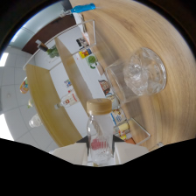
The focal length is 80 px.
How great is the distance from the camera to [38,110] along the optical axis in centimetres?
20.6

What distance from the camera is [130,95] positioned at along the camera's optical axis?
9.4cm

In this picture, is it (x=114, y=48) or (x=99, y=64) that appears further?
(x=99, y=64)

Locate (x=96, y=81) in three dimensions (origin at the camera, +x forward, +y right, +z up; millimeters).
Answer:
(2016, -37, 473)

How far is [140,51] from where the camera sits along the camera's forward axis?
3.36 inches

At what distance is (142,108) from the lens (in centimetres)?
21.4

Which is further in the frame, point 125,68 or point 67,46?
point 67,46

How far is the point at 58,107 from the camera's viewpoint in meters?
0.227

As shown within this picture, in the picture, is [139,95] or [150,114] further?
[150,114]

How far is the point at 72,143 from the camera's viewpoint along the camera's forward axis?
0.291 meters

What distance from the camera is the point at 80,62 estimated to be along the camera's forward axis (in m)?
1.956

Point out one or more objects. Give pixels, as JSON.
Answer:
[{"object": "wooden bench", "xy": [166, 35]}, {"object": "clear bottle", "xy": [99, 133]}]

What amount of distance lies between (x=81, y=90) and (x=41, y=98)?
7.21 inches

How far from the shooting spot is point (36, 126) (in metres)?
0.234

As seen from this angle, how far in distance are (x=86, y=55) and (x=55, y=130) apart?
2.045 feet

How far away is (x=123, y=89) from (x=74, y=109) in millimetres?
2192

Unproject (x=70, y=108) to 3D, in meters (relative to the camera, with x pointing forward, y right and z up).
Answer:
(2.124, -0.806, -0.279)

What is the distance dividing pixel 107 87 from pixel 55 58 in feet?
1.442
